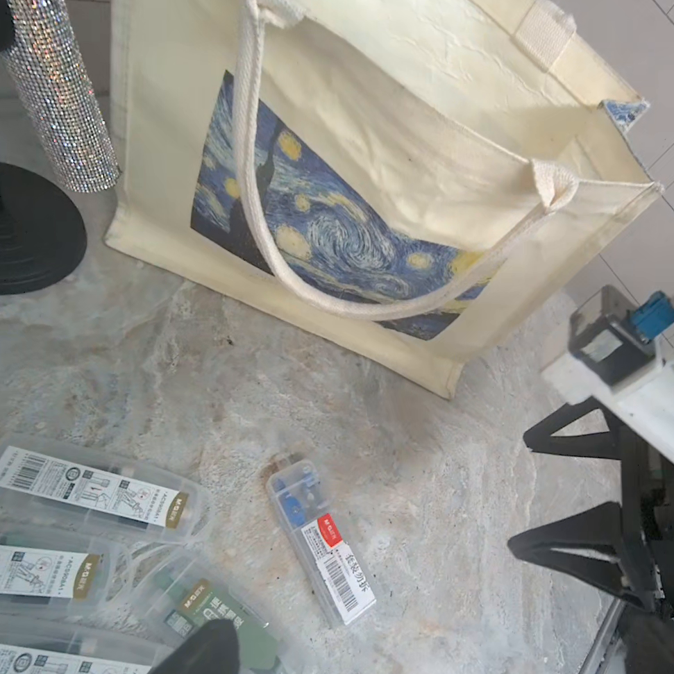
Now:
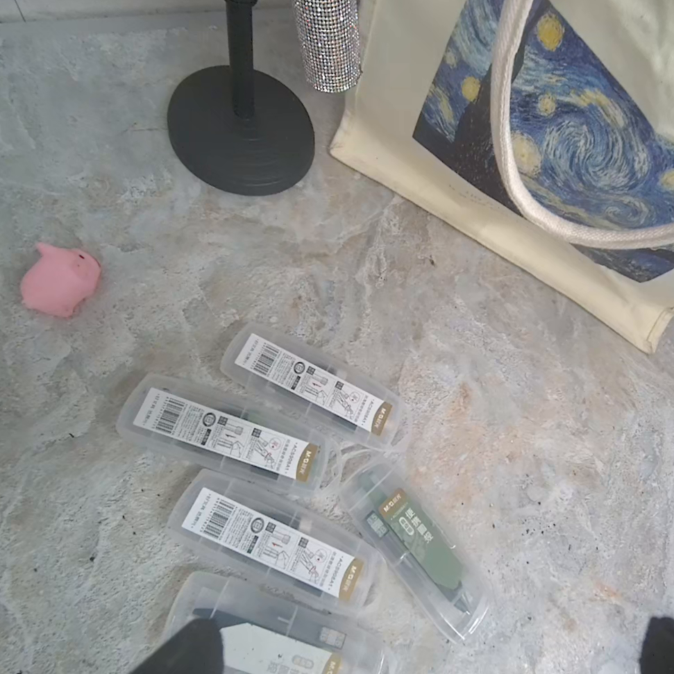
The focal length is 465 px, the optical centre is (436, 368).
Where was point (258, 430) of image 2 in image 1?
[20, 552]
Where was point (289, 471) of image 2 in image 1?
[64, 591]
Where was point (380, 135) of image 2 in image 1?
[160, 224]
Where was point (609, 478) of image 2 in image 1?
[423, 519]
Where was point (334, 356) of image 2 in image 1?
[118, 454]
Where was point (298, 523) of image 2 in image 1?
[78, 647]
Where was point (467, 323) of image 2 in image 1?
[271, 397]
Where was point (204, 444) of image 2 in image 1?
out of view
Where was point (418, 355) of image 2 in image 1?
[220, 436]
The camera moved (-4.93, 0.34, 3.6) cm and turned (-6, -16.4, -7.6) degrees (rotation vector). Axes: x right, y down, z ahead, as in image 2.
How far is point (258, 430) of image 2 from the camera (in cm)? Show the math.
Match in image 1: (20, 552)
Lens distortion: small, but non-square pixels can throw off triangulation
Depth: about 30.4 cm
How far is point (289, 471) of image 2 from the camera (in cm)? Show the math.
Match in image 1: (64, 591)
Lens distortion: small, but non-square pixels can throw off triangulation
Depth: about 30.4 cm
